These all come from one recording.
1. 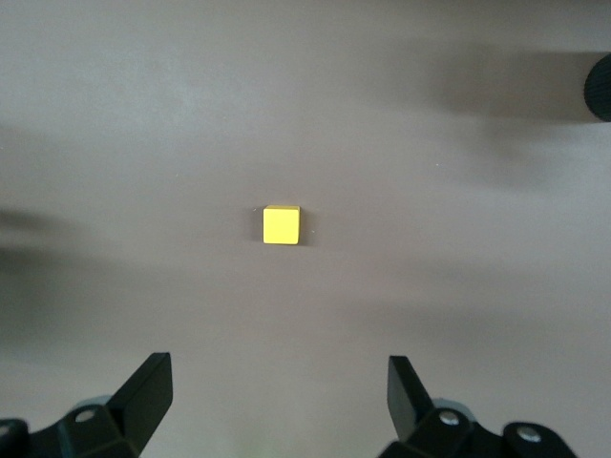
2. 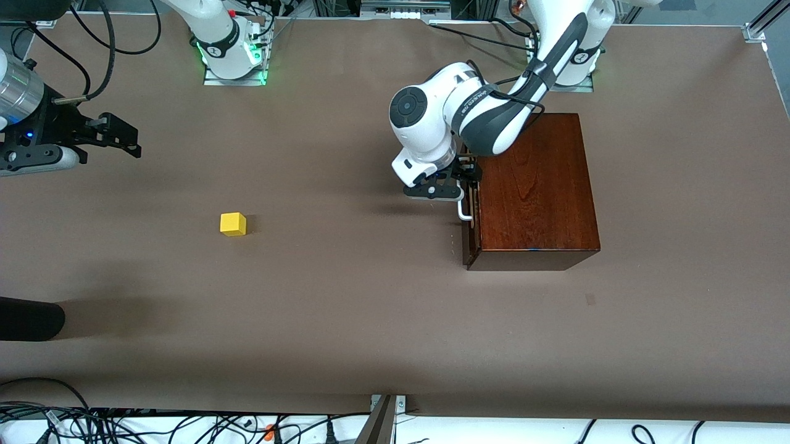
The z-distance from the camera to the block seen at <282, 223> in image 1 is 52.5 centimeters.
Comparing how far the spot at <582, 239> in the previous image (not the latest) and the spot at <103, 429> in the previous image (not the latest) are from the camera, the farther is the spot at <582, 239> in the previous image (not the latest).
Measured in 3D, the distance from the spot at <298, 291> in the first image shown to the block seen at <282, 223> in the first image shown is 12.8 centimeters.
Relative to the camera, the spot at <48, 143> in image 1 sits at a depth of 56.1 centimeters.
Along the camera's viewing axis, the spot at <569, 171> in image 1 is 54.3 centimeters out.
